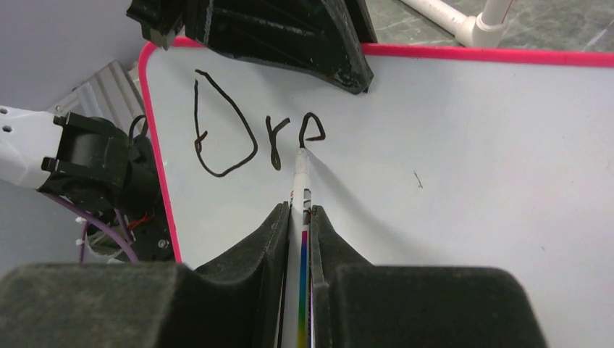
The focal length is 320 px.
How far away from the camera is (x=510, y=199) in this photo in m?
0.154

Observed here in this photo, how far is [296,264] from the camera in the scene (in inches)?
4.47

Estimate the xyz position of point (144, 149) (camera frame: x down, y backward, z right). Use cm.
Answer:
(-3.4, -45.9, -24.7)

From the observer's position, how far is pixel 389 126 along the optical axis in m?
0.160

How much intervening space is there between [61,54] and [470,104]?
2.084 feet

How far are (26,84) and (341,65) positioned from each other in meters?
0.621

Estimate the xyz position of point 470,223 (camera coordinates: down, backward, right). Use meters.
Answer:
(0.027, -0.166, 0.084)

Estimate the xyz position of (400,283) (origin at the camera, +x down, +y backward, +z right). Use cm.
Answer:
(1.2, -3.3, 0.9)

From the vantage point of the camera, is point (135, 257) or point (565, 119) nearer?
point (565, 119)

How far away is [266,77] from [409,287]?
0.159 m

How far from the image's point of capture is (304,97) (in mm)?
171

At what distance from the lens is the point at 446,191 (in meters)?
0.164

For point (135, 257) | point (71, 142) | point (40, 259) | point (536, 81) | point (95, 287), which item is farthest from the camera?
point (40, 259)

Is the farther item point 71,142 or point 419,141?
point 71,142

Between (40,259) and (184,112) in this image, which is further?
(40,259)

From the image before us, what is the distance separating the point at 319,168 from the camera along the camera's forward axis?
0.185 metres

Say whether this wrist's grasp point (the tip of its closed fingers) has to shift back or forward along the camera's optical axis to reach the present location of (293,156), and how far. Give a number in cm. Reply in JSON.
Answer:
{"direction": "forward", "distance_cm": 3.8}

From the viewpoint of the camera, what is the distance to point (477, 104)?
5.60 inches

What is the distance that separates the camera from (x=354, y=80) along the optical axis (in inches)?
5.93

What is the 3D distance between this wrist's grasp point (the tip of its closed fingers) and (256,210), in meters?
0.073

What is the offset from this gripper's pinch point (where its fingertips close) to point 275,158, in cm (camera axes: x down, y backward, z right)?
(-2.7, -4.3, -1.7)

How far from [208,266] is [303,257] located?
4.5 cm

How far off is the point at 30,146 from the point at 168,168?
0.157m

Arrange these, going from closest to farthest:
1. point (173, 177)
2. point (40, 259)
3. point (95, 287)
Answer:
point (95, 287) → point (173, 177) → point (40, 259)

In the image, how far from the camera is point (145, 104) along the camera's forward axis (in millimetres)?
209

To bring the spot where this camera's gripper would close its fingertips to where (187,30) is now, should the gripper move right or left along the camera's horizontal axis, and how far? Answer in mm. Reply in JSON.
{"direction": "left", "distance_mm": 48}

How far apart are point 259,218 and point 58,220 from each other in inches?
16.48
